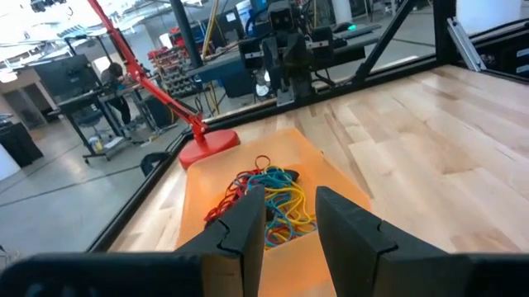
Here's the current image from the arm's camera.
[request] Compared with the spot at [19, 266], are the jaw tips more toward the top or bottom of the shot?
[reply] top
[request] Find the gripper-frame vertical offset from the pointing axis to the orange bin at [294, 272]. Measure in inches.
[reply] 4.4 inches down
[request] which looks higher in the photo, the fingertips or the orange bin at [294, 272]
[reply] the fingertips
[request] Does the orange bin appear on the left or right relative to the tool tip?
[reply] right
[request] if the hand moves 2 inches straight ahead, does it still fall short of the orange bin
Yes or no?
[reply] yes
